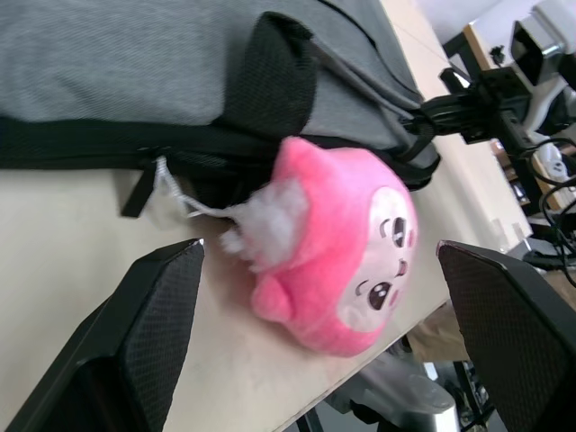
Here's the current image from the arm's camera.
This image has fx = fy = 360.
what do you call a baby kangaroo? a joey
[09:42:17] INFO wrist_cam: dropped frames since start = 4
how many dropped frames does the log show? the log shows 4 dropped frames.
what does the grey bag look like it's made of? it looks like it's made of woven fabric.
i need the depth for the surface at (229, 85)
Round it. Reply in plain English. I'd say 15 cm.
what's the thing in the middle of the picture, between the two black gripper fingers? a pink plush toy with a face
I'd like the distance from the camera to the plush toy at pixel (338, 246). Round it. Reply in plain English. It's 14 cm away.
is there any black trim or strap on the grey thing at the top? yes, there is
Estimate depth: the surface at (48, 124). Round it. Reply in plain English. The depth is 11 cm.
